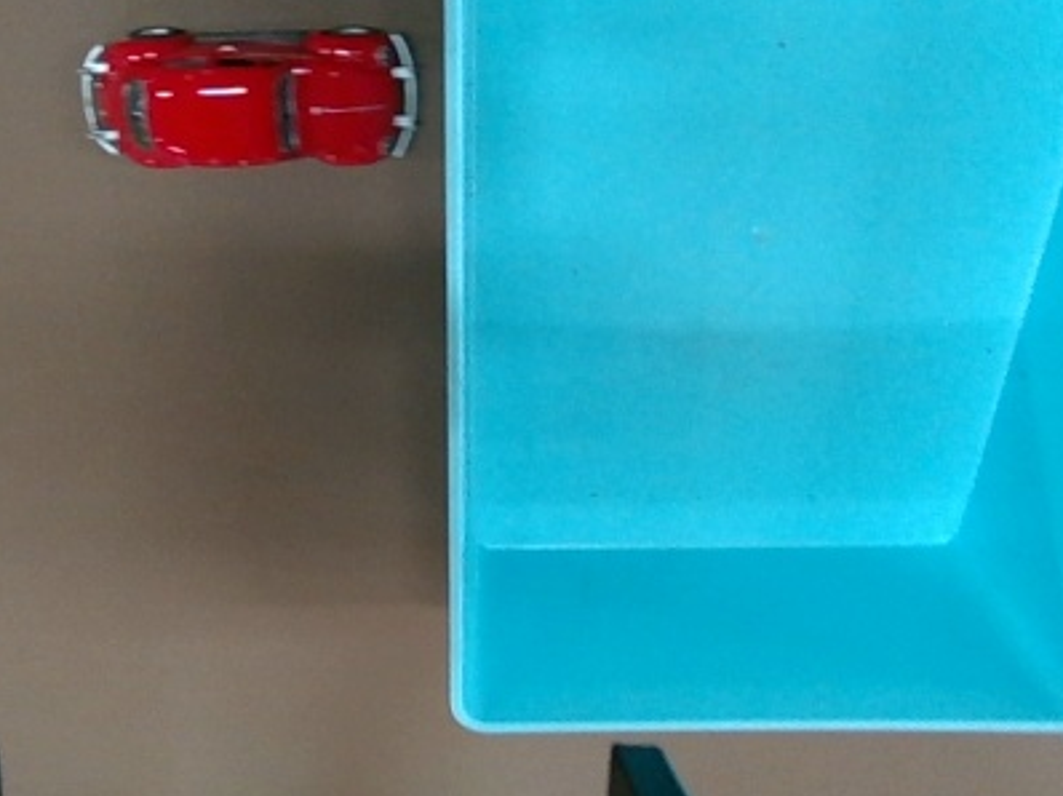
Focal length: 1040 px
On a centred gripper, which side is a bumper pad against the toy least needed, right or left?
right
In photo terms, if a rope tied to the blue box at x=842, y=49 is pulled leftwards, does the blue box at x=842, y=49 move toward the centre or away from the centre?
toward the centre
